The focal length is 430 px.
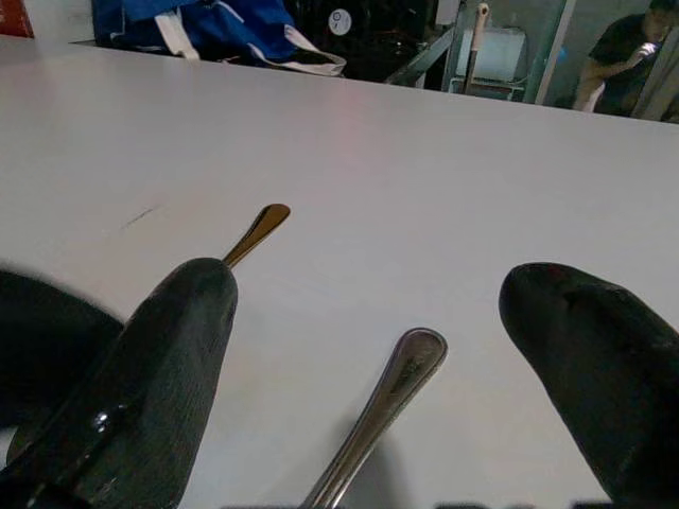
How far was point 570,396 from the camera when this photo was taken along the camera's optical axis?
0.081m

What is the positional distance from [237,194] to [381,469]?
0.210 m

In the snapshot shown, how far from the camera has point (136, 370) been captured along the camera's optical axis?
6.2 centimetres

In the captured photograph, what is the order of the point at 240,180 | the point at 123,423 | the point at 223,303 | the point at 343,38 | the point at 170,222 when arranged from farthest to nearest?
the point at 343,38 > the point at 240,180 > the point at 170,222 > the point at 223,303 > the point at 123,423

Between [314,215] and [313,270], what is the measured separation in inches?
2.34

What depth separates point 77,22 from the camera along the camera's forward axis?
0.858 meters

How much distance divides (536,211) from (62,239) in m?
0.303

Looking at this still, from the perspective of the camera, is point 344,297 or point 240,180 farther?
point 240,180

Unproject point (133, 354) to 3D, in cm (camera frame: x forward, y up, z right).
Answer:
(6.4, -1.6, -3.1)

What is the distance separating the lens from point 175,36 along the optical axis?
0.772 m

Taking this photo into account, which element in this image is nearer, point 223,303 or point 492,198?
point 223,303

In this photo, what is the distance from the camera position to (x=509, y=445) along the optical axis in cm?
14.7

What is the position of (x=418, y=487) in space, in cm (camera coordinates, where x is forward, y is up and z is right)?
(13.4, -7.5, 2.5)

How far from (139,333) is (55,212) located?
24.5 centimetres

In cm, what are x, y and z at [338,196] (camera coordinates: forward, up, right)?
(30.4, 3.8, -0.1)

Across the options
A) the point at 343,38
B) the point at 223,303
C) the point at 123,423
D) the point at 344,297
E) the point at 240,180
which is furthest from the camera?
the point at 343,38

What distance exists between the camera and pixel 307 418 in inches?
6.06

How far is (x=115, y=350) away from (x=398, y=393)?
12.0 centimetres

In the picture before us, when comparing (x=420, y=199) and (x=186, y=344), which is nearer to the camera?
(x=186, y=344)

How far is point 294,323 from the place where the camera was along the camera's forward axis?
0.633 ft

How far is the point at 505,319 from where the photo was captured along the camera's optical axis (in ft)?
0.341

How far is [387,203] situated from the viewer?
0.989 feet
